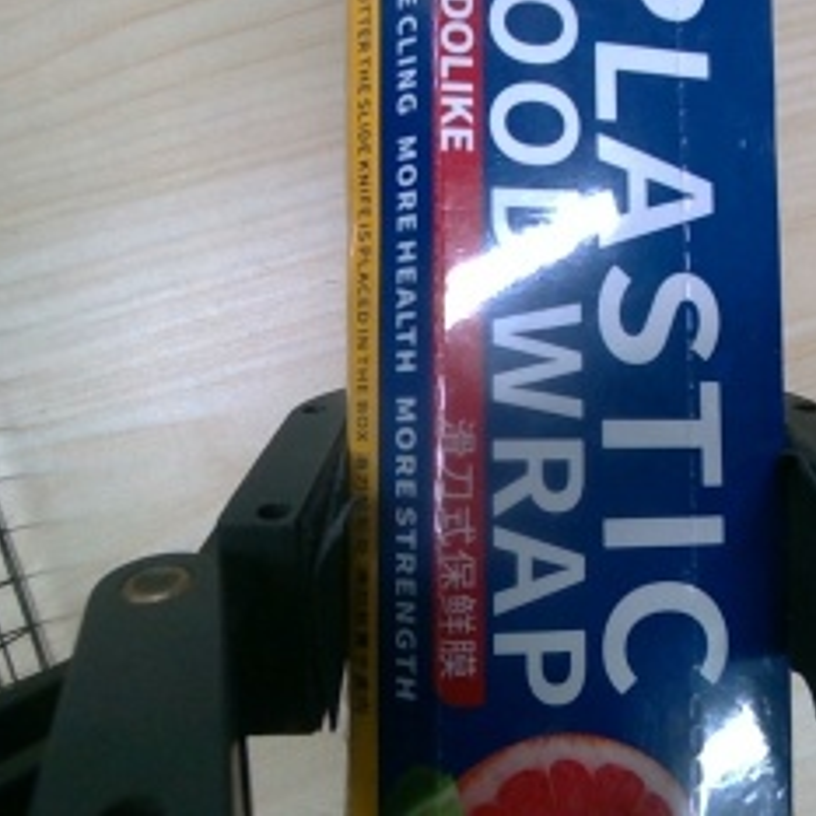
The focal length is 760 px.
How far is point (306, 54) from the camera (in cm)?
20.9
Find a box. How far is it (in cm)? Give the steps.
Pixel: (569, 674)
Edge pixels: (351, 395), (779, 395)
Size in the image = 779 - 351 = 428 px
Real size ≈ 4.7 cm
Distance from the camera = focal length * real size / size in the image = 760 * 4.7 / 428 = 8.3 cm
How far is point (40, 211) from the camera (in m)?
0.199
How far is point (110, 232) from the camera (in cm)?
20.1
